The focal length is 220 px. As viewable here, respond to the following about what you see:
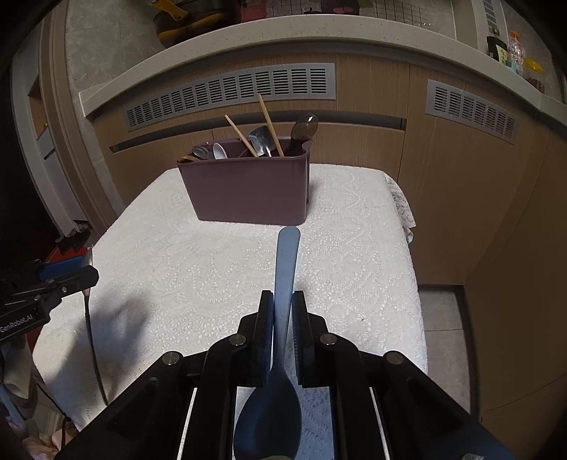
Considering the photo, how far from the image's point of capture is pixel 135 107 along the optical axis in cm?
42.6

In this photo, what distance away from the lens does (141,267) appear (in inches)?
10.74

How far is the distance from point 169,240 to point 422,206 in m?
0.57

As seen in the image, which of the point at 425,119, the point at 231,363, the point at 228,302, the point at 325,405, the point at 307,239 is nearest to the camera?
the point at 231,363

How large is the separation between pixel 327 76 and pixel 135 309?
50.2 cm

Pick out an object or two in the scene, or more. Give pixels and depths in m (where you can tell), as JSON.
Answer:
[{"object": "blue spoon", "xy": [286, 262]}, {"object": "maroon utensil holder", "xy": [248, 191], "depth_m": 0.283}]

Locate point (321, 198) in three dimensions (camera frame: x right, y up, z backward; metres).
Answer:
(0.067, 0.071, -0.358)

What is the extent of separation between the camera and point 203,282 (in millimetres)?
250

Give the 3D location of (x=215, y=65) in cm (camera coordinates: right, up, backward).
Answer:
(-14.3, 37.8, -34.3)

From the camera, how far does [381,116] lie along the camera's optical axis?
1.188 ft

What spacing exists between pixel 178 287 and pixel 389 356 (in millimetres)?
247

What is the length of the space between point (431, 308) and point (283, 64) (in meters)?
0.93

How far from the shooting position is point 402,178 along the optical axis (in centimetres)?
43.8

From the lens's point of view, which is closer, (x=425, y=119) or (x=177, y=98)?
(x=425, y=119)

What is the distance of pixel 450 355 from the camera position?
21.06 inches

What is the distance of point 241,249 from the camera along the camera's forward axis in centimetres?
28.5

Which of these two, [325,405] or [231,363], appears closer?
[231,363]

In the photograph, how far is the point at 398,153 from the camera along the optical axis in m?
0.40
